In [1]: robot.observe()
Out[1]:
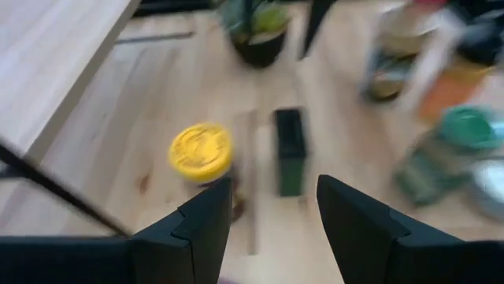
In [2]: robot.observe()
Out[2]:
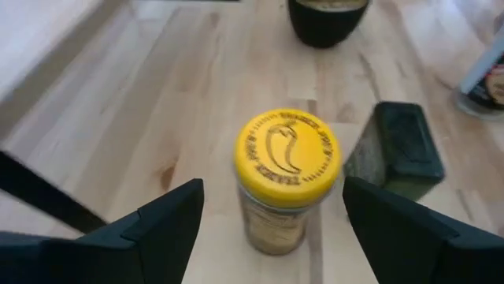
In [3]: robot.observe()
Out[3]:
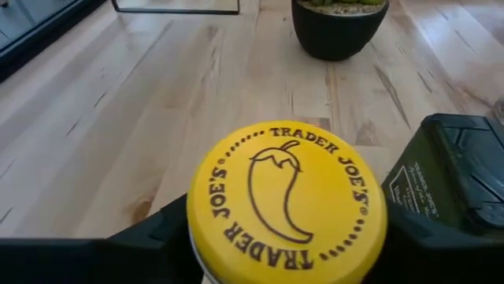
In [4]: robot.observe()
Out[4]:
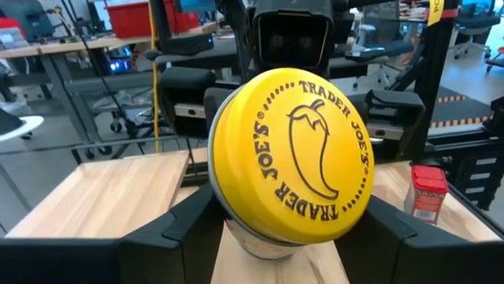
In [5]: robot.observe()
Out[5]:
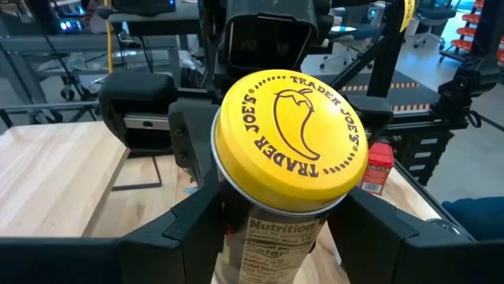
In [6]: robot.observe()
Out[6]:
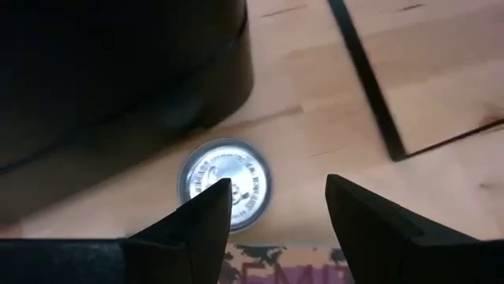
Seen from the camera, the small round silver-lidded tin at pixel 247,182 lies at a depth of 14 cm.
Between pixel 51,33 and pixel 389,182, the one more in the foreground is pixel 51,33.
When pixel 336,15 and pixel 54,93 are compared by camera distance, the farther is pixel 336,15.
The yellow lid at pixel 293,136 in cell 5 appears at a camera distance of 7 cm.
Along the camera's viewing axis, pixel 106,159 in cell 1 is 34 cm out.
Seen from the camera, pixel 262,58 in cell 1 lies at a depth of 40 cm.
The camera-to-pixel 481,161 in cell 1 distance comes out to 19 cm.
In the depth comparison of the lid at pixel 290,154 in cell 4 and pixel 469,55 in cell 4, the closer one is the lid at pixel 290,154 in cell 4.
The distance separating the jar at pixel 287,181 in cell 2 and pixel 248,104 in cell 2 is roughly 19 cm.
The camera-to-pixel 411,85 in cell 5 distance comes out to 264 cm.
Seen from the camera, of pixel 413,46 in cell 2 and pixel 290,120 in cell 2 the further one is pixel 413,46 in cell 2.
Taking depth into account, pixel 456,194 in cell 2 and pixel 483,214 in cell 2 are 2 cm apart.
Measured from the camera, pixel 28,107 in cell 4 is 309 cm away.
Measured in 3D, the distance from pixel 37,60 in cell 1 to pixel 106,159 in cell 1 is 15 cm.
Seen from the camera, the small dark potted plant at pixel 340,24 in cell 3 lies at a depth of 25 cm.
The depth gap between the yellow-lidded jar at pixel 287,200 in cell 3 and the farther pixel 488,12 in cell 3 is 31 cm.
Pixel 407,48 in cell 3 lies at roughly 31 cm from the camera.
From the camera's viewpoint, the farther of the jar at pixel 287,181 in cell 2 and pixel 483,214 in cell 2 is pixel 483,214 in cell 2.
